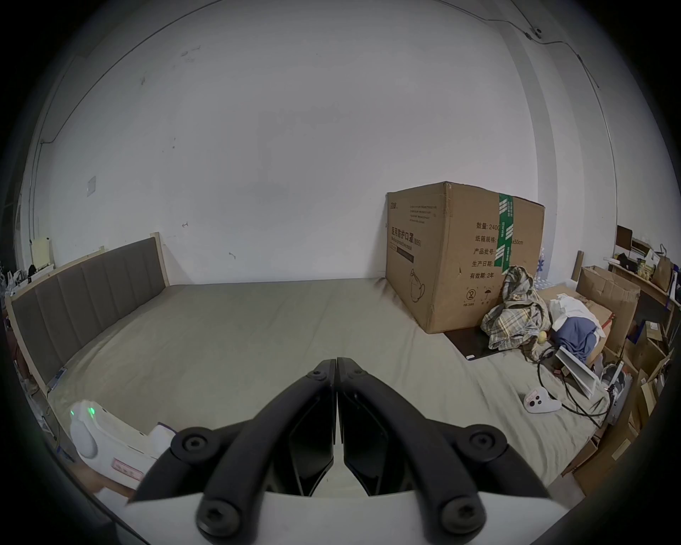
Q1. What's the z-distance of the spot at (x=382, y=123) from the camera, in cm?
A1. Depth: 92.4 cm.

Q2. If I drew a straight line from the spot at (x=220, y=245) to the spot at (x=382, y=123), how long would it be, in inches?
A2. It comes to 47.0 in.

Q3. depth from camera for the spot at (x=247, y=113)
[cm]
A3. Estimated at 84.8 cm.

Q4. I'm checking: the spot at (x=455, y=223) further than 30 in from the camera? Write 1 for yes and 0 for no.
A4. 0

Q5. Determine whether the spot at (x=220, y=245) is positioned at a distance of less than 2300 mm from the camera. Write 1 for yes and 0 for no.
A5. 1

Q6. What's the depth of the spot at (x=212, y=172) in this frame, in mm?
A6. Roughly 945 mm from the viewpoint.

